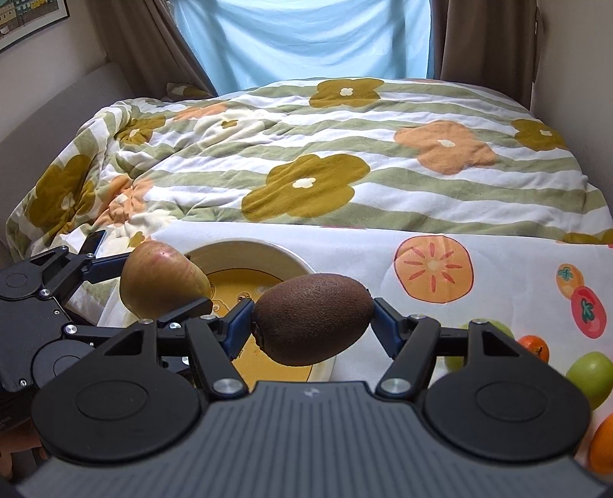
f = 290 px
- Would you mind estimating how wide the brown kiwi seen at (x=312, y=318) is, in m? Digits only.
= 0.057
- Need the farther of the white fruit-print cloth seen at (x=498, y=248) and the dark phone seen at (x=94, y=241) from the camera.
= dark phone
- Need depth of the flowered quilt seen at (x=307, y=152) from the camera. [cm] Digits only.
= 73.5
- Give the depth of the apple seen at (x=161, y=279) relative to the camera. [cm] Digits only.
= 16.9
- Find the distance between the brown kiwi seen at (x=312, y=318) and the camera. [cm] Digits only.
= 11.7
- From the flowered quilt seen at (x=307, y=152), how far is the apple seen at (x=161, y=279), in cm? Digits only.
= 62.6
